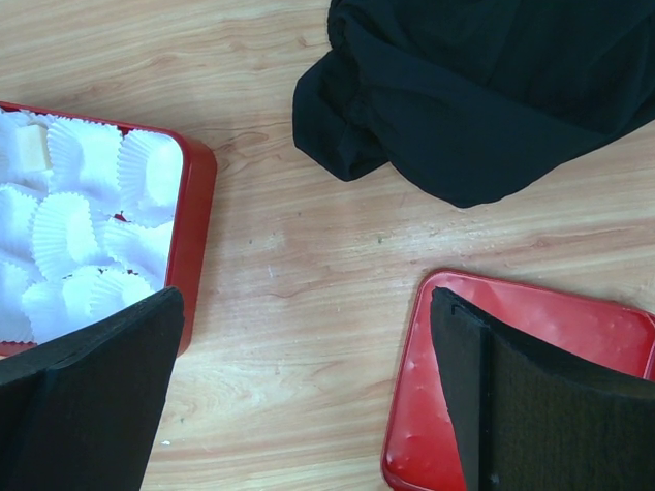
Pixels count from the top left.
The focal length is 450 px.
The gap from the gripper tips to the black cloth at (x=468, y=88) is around 182 millimetres.
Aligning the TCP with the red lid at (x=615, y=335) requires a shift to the right.
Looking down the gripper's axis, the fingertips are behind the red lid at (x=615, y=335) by 83 millimetres.
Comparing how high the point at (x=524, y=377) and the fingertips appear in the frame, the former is lower.
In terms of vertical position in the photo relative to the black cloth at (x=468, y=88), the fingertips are further down.
